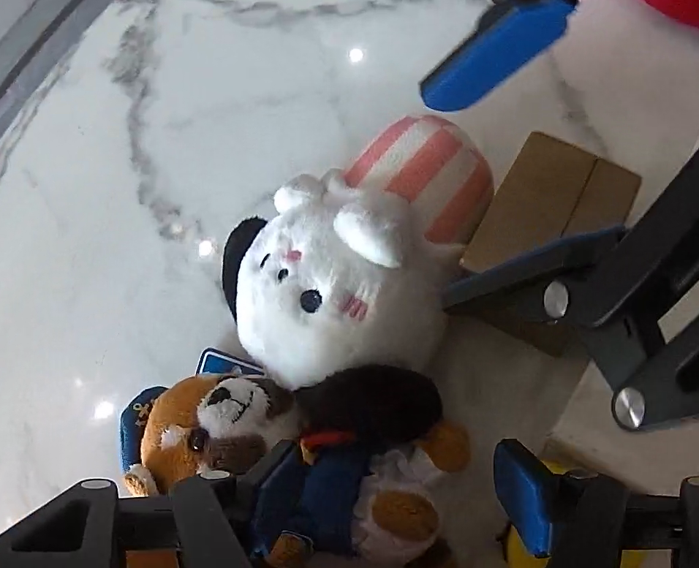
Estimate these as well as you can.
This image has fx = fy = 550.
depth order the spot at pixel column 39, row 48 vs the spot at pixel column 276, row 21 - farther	The spot at pixel column 39, row 48.
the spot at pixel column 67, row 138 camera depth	34.4 centimeters.
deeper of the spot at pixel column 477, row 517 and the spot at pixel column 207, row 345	The spot at pixel column 207, row 345.
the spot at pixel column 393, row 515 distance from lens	15.8 centimeters.
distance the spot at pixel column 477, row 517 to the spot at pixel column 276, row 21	30.4 centimeters.
